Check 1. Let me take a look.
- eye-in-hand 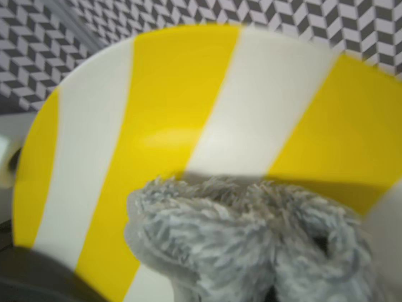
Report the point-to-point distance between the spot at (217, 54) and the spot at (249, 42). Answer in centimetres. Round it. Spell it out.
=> one centimetre
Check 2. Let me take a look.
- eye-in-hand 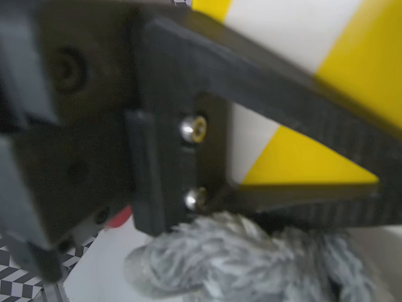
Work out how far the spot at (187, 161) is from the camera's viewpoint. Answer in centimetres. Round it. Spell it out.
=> seven centimetres
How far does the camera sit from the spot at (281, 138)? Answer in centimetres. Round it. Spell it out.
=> seven centimetres
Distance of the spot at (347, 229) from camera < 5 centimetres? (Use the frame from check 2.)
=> no
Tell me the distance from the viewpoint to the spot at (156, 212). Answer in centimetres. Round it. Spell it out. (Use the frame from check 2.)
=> eight centimetres
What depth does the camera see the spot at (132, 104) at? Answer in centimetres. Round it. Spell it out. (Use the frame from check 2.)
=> seven centimetres
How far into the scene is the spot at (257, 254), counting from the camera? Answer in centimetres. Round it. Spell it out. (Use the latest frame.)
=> six centimetres
